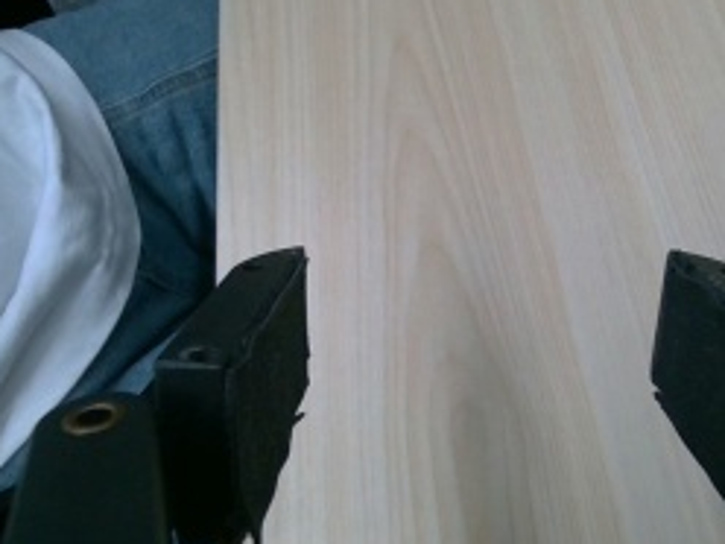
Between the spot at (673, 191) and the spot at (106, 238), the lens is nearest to the spot at (673, 191).
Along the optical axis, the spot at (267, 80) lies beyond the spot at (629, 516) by 0.08 m.
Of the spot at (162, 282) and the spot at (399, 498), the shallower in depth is the spot at (399, 498).
